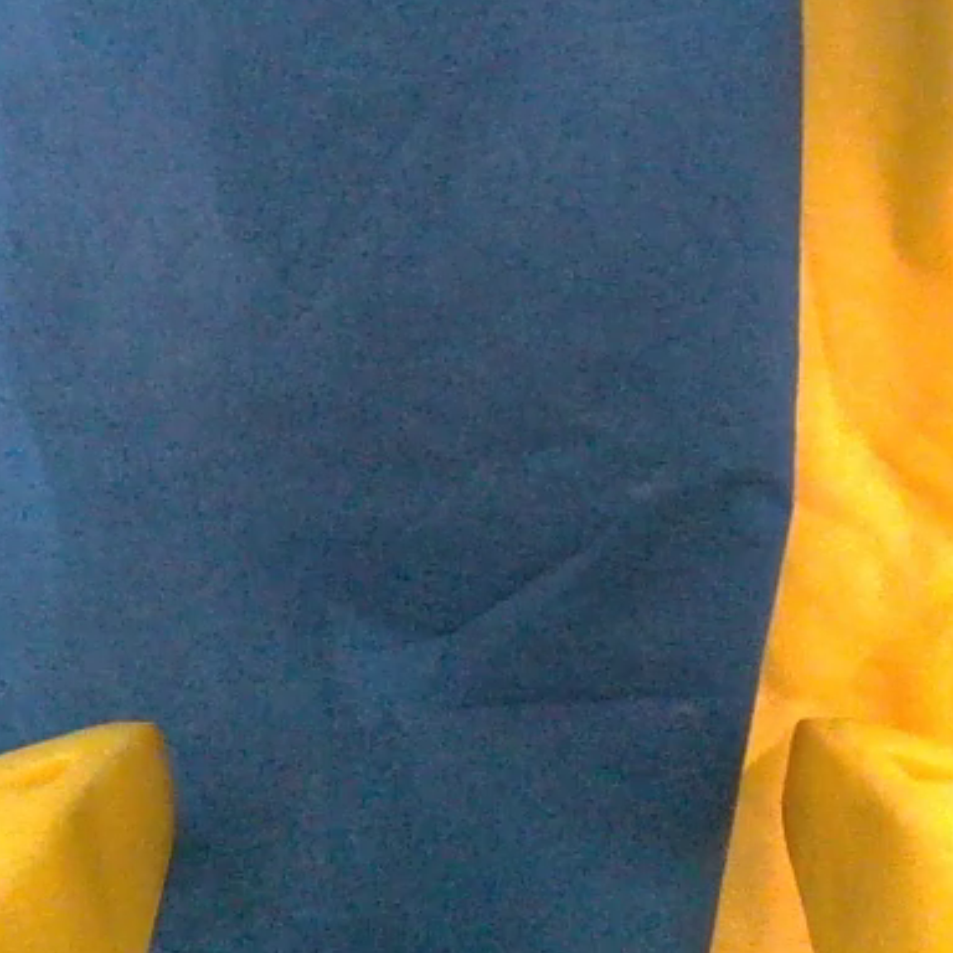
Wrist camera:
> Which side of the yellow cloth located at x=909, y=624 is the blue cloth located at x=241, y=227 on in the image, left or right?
Left.
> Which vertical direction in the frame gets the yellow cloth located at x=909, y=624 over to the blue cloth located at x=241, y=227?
Up.
